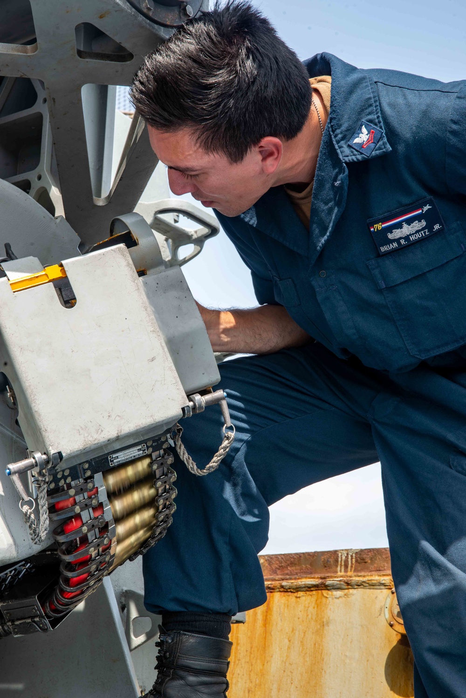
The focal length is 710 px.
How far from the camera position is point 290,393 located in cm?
181

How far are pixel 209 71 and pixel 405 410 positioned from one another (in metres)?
0.88

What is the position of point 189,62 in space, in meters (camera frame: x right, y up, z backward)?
(-0.08, 0.56, -1.39)

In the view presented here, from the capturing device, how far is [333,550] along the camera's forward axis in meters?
2.48

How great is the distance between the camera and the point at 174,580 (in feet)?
5.21

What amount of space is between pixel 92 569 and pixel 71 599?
10 cm

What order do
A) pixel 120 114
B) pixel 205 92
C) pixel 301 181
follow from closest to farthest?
pixel 205 92 → pixel 301 181 → pixel 120 114

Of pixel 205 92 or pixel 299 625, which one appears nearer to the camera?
pixel 205 92

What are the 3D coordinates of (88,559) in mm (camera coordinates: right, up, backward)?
(-272, -396, -1336)

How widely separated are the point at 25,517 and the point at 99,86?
4.34 feet

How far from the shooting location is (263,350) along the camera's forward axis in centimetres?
190

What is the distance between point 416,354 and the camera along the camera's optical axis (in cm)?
162

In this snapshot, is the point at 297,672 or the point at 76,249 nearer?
the point at 76,249

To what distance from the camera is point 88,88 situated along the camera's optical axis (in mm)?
1994

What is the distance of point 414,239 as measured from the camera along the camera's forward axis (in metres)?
1.57

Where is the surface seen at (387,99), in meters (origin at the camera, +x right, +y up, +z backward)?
(0.34, 0.55, -1.57)

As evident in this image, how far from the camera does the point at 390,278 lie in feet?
5.23

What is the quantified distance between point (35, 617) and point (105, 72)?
1243 millimetres

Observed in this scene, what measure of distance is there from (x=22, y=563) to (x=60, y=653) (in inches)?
20.8

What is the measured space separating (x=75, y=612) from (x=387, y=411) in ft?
3.34

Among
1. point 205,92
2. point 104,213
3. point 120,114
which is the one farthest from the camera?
point 120,114

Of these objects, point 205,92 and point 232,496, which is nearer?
point 205,92

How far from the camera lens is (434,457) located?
1609 mm
